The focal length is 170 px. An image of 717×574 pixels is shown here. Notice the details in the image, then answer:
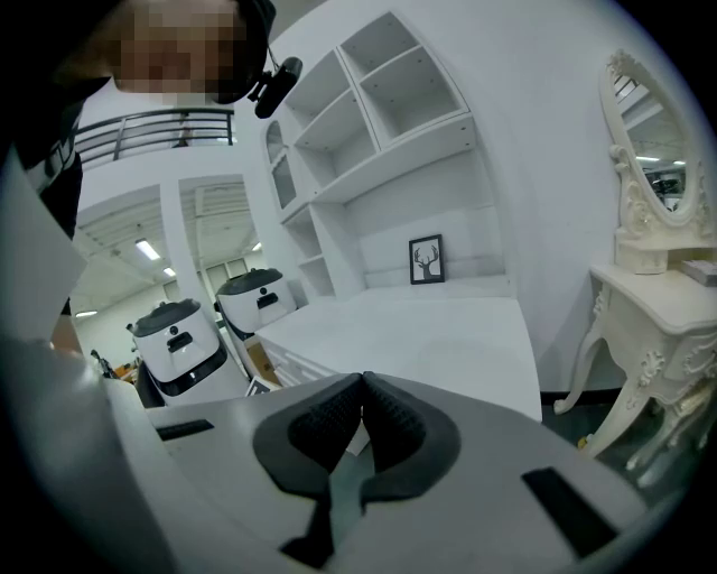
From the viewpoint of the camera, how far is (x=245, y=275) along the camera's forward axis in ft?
3.728

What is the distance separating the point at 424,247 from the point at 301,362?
0.670m

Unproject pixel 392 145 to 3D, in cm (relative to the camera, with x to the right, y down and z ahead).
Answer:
(8.9, -45.8, 43.6)

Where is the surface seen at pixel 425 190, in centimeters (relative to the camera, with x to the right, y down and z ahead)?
(26.5, -43.7, 65.6)

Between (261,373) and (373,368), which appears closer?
(373,368)

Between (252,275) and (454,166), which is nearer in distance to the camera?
(454,166)

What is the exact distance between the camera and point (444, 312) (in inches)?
18.55

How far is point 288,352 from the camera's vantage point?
1.700 ft

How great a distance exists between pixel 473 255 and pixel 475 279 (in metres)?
0.105

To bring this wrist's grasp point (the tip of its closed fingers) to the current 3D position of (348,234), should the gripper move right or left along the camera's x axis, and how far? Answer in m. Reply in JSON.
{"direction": "left", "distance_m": 0.079}

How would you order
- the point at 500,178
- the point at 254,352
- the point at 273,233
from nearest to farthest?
the point at 500,178 < the point at 254,352 < the point at 273,233

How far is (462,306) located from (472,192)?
0.466 meters

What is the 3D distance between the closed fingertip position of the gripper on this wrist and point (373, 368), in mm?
253

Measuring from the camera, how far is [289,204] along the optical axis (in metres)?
0.809

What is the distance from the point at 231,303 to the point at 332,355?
1.073 meters

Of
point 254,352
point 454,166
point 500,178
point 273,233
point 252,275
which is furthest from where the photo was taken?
point 273,233

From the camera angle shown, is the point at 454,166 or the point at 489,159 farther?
the point at 454,166

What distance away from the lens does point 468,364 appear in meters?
0.260

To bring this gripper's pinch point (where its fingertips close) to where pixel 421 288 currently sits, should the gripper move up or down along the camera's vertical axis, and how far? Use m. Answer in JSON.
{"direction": "up", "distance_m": 0.059}

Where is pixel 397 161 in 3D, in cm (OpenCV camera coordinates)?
(12.3, -48.1, 54.3)

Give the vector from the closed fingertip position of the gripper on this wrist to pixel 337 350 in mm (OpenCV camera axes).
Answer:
(-65, 109, 331)

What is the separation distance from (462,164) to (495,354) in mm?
694

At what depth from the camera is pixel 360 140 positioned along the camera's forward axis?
70.9 centimetres

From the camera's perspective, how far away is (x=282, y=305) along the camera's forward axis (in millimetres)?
1285

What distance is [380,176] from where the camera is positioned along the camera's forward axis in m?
0.657

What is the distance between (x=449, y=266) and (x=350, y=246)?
20.78 inches

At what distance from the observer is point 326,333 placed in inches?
21.89
